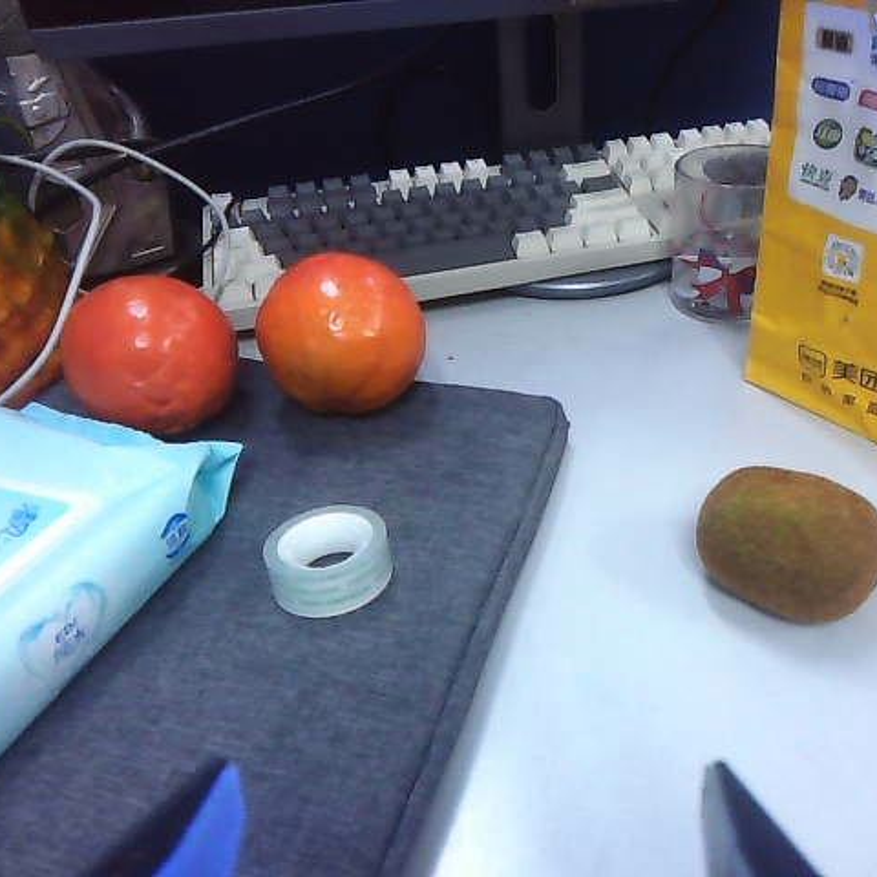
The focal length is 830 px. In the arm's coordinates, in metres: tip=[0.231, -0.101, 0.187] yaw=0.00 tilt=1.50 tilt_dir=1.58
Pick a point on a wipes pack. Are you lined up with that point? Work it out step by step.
Wipes pack: at (48, 569)
Where the gripper would land if lowered vertically: below the picture
Error right in the picture: about -0.169 m
Error up in the picture: about 0.153 m
Picture right, in the arm's axes = (cos(yaw), sin(yaw)) = (cos(0.00), sin(0.00)) = (1.000, 0.000)
Picture up, in the arm's axes = (-sin(yaw), cos(yaw)) = (0.000, 1.000)
Move = error right * picture right + error up * picture up = -0.169 * (1.000, 0.000) + 0.153 * (0.000, 1.000) = (-0.169, 0.153) m
Goal = tip + move = (0.231, -0.101) + (-0.169, 0.153) = (0.062, 0.052) m
Distance to move = sqrt((-0.169)^2 + 0.153^2) = 0.228 m
Lined up (within 0.02 m)? 0.228 >= 0.02, so no
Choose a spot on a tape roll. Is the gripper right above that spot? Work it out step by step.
Tape roll: at (327, 561)
Where the gripper would land if lowered vertically: below the picture
Error right in the picture: about -0.091 m
Error up in the picture: about 0.194 m
Picture right, in the arm's axes = (cos(yaw), sin(yaw)) = (cos(0.00), sin(0.00)) = (1.000, 0.000)
Picture up, in the arm's axes = (-sin(yaw), cos(yaw)) = (0.000, 1.000)
Move = error right * picture right + error up * picture up = -0.091 * (1.000, 0.000) + 0.194 * (0.000, 1.000) = (-0.091, 0.194) m
Goal = tip + move = (0.231, -0.101) + (-0.091, 0.194) = (0.140, 0.093) m
Distance to move = sqrt((-0.091)^2 + 0.194^2) = 0.214 m
Lined up (within 0.02 m)? 0.214 >= 0.02, so no
